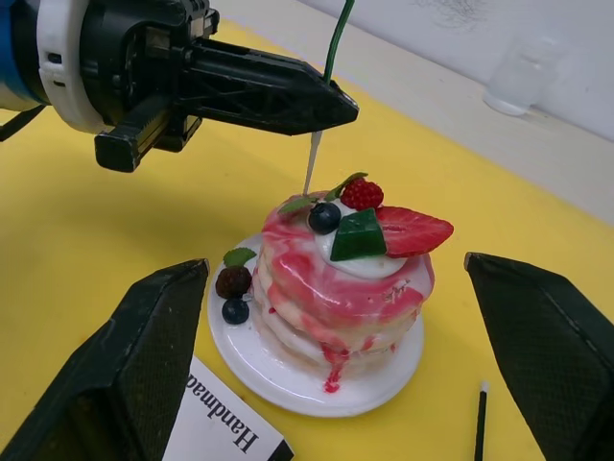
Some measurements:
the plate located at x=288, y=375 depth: 18.0 cm
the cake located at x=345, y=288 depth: 15.4 cm
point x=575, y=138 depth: 54.6 cm
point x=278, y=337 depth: 17.9 cm
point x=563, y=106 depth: 57.7 cm
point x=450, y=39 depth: 63.7 cm
